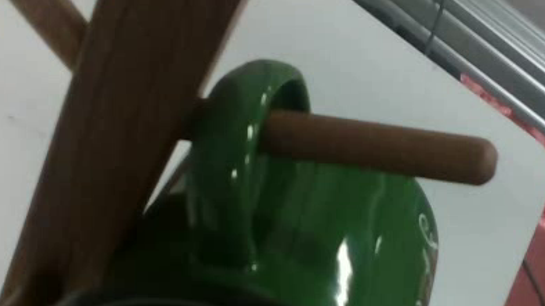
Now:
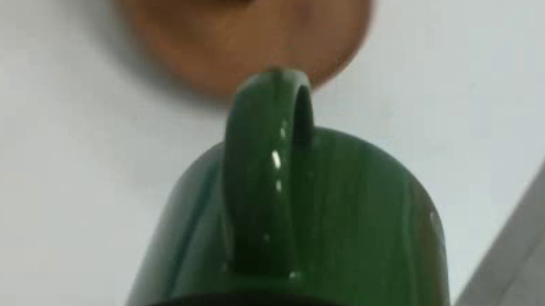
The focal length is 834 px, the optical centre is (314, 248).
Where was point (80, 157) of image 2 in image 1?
out of view
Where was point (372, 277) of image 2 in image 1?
moved
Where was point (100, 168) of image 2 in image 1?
out of view
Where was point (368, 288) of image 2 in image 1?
moved
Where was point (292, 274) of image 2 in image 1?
moved
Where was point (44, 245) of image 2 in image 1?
out of view
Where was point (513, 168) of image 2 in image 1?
out of view
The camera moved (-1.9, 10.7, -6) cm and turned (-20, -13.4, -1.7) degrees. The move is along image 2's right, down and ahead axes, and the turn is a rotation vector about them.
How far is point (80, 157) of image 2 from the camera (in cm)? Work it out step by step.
Same point in image 1: out of view, so can't triangulate
Depth by eye: about 43.1 cm
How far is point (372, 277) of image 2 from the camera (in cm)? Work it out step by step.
Same point in image 1: it moved, so can't triangulate
Depth by eye: about 14.8 cm
